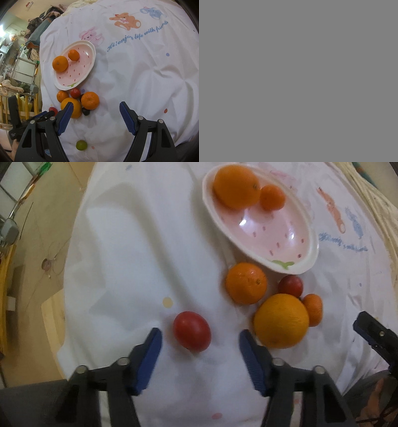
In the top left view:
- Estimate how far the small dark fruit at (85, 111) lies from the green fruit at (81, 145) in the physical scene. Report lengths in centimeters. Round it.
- 10 centimeters
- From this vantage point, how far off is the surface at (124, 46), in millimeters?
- 181 millimeters
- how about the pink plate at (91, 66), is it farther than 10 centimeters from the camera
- Yes
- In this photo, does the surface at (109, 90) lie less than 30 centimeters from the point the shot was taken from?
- Yes
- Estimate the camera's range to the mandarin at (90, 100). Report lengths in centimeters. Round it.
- 18 centimeters
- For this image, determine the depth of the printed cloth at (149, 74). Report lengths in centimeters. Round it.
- 15 centimeters
